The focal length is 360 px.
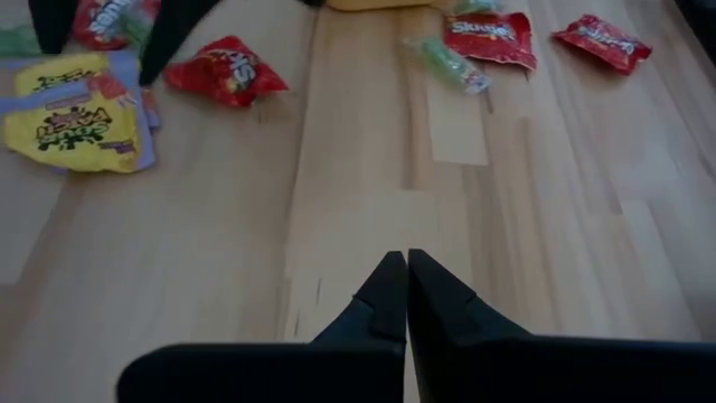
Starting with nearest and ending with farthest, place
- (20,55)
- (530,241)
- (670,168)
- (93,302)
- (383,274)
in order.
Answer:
(383,274) → (93,302) → (530,241) → (20,55) → (670,168)

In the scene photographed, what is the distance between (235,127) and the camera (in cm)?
25.4

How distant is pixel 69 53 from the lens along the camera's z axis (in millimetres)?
267

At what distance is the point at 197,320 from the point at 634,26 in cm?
47.8

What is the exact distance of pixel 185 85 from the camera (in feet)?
0.846

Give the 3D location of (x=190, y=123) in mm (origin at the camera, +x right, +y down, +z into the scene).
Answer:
(-117, -56, 251)

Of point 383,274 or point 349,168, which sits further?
point 349,168

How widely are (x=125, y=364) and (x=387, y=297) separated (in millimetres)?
171

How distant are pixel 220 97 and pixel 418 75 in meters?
0.156

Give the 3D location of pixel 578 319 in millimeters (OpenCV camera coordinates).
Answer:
(131, 69, 216)

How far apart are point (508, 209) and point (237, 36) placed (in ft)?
0.824

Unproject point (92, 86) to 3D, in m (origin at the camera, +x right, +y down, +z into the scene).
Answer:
(-0.179, -0.079, 0.241)

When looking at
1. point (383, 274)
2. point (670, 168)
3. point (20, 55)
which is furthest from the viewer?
point (670, 168)

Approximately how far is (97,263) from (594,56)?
428mm

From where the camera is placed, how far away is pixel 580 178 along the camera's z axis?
10.54 inches

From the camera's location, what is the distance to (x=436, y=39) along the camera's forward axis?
1.040 feet

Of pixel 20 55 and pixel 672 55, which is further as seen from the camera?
pixel 672 55

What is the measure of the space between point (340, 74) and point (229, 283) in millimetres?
181

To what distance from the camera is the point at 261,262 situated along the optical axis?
0.692 ft

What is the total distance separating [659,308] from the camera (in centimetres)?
22.6

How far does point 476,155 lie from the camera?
0.267 meters

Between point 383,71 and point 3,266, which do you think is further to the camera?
point 383,71

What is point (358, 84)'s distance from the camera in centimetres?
28.7
